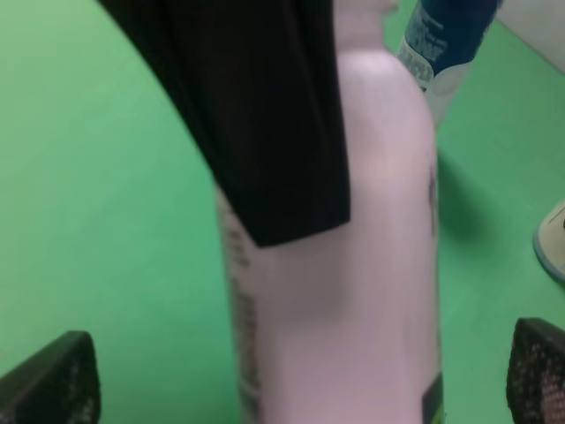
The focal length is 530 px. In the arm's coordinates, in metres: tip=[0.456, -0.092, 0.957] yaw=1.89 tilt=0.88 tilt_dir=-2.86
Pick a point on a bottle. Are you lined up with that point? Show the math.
Bottle: pixel (446, 30)
Spot straight below the gripper: below the image
Offset right in the image ≈ 0.089 m
Offset up in the image ≈ 0.196 m
Image right, in the arm's axes = (cos(yaw), sin(yaw)) = (cos(1.89), sin(1.89)) = (-0.314, 0.949)
Image up, in the arm's axes = (-sin(yaw), cos(yaw)) = (-0.949, -0.314)
Move = offset right × image right + offset up × image up = 0.089 × (-0.314, 0.949) + 0.196 × (-0.949, -0.314) = (-0.214, 0.023) m
Target = tip + move = (0.456, -0.092) + (-0.214, 0.023) = (0.242, -0.069) m
Distance to move = √((-0.214)² + 0.023²) = 0.215 m
Lined up (within 0.02 m)? 0.215 ≥ 0.02, so no
